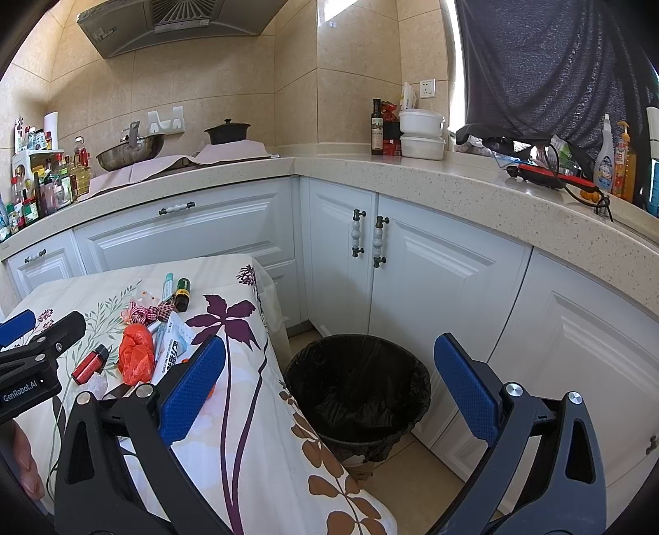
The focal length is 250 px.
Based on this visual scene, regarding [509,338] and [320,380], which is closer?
[509,338]

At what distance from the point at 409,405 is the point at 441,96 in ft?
3.58

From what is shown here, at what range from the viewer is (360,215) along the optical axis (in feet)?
1.89

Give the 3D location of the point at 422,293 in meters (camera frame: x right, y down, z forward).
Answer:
(0.185, 0.057, 0.487)

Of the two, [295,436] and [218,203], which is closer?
[295,436]

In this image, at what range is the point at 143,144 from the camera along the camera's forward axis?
65.7 centimetres

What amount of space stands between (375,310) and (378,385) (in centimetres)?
19.6

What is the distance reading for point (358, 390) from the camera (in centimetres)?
54.2

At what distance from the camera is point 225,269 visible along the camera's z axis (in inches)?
17.94

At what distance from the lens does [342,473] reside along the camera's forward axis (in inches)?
7.71

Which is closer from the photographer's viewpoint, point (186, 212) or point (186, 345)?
point (186, 345)

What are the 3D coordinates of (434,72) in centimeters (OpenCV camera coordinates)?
(44.2, -81.9, 77.5)

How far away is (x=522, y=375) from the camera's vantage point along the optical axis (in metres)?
0.30

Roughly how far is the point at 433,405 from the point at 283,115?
131.5cm

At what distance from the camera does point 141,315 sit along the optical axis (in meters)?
0.28

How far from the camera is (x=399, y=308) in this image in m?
0.56

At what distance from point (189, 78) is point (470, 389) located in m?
1.47
